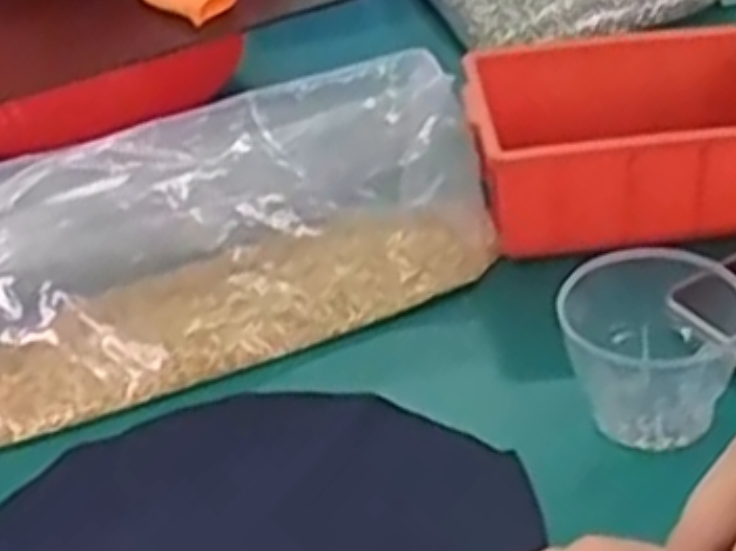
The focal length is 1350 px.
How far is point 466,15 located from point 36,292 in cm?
31.8

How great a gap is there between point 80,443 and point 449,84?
0.21 meters

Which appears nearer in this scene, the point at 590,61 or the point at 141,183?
the point at 141,183

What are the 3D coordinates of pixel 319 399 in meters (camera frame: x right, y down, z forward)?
(-0.018, 0.046, 0.501)

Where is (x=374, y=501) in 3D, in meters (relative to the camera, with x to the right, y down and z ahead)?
(0.002, 0.076, 0.452)

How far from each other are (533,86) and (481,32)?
13.0cm

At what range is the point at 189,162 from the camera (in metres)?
0.53

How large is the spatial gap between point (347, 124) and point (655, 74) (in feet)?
0.48

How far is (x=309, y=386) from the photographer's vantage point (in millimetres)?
509

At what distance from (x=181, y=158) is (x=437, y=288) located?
0.12 m

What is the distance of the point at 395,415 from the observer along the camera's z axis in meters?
0.49

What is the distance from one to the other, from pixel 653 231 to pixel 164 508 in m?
0.23

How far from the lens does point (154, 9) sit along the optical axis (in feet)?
2.03

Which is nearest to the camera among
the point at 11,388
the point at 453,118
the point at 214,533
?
the point at 214,533

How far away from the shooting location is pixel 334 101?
1.853 feet

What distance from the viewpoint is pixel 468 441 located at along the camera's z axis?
18.99 inches

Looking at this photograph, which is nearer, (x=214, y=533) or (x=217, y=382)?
(x=214, y=533)

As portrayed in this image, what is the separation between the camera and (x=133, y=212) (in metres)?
0.53

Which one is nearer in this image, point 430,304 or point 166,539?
point 166,539

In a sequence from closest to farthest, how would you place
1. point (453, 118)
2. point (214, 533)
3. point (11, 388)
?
point (214, 533)
point (11, 388)
point (453, 118)

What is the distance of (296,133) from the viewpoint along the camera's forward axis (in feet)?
1.81

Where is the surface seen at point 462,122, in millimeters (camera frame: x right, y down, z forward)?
(40, -65, 566)

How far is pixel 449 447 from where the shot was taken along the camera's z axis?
0.48 metres
